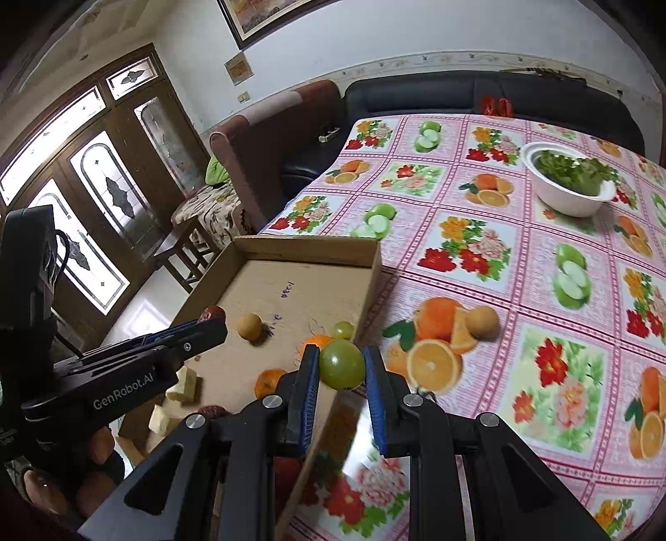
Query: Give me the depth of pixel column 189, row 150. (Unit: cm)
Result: Around 242.4 cm.
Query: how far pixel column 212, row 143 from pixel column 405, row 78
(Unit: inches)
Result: Around 45.1 in.
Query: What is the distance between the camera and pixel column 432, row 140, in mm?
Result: Around 384 mm.
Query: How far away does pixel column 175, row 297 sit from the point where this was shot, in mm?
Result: Around 1930 mm.
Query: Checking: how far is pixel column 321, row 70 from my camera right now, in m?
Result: Around 1.374 m.
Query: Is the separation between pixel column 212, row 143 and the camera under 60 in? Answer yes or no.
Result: Yes.
